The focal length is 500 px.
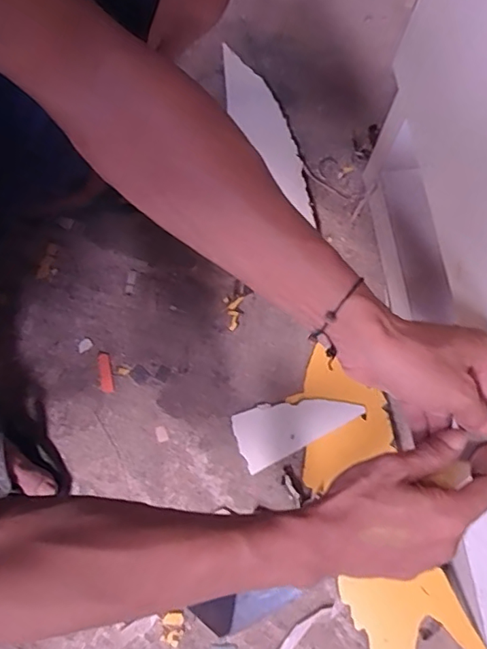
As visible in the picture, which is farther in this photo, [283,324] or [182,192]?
[283,324]

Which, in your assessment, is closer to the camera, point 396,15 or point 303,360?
point 303,360

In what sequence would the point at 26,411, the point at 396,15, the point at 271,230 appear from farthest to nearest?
the point at 396,15, the point at 26,411, the point at 271,230

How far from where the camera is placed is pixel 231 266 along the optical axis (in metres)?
0.346

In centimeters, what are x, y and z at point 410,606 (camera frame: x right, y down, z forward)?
(18.3, 31.0, 55.4)

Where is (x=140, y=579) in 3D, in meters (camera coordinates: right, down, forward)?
(-0.065, 0.160, 0.316)

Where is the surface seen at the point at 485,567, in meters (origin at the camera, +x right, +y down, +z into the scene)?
(0.262, 0.263, 0.546)

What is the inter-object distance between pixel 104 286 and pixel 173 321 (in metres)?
0.111

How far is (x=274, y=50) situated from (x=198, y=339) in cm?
48.1

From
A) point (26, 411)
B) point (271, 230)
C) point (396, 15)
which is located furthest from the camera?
point (396, 15)

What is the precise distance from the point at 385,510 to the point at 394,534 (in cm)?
1.6

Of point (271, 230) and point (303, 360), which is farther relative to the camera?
point (303, 360)

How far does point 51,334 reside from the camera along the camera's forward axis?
2.217ft

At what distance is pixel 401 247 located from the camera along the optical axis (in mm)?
653

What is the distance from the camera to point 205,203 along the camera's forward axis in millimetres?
326

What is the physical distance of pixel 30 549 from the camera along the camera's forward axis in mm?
314

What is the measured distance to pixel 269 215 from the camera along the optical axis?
12.60 inches

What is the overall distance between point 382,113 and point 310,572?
672mm

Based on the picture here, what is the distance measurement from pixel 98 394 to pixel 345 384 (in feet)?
1.049

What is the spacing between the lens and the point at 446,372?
13.01 inches

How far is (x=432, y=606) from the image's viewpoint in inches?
21.61

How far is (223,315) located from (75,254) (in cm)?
22.8

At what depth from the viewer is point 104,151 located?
327mm
